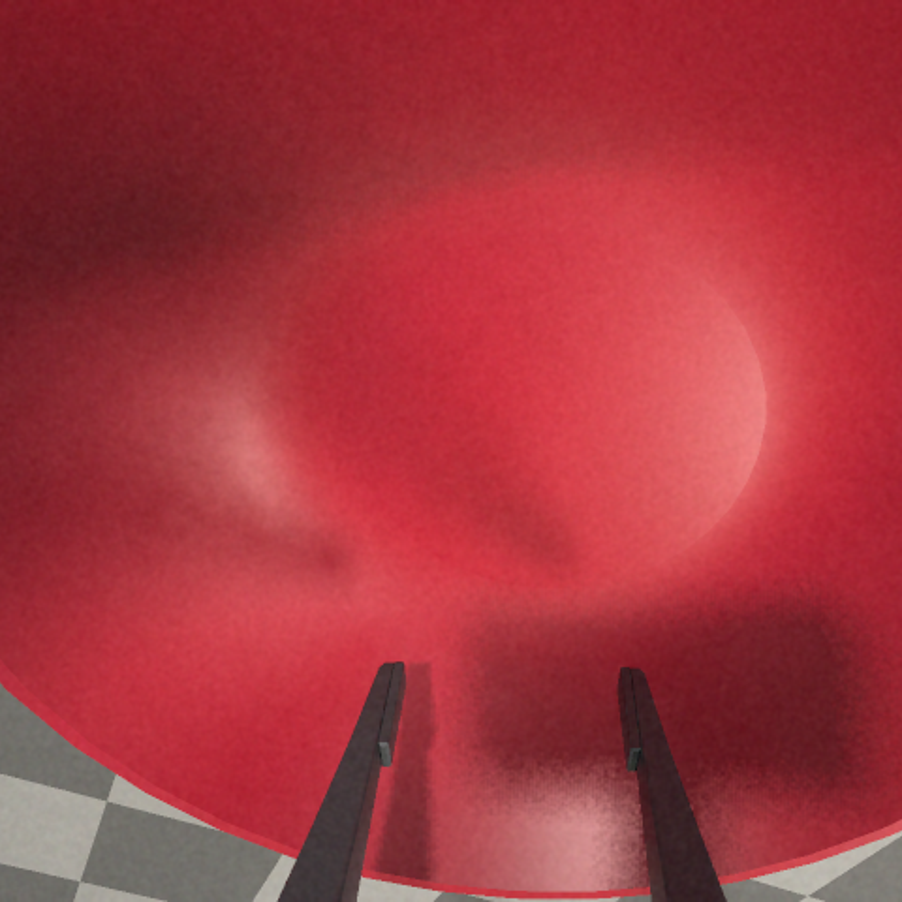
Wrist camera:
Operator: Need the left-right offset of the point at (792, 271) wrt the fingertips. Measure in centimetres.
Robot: 4.2 centimetres right
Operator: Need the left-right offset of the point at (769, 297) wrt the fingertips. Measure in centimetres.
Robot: 3.9 centimetres right
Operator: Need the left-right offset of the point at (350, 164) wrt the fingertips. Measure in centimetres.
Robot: 2.0 centimetres left
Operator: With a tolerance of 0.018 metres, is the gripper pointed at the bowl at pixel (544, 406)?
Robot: No
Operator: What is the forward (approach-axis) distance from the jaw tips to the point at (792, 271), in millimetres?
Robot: 18 millimetres
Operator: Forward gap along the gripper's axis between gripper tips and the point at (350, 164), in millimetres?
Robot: 15 millimetres
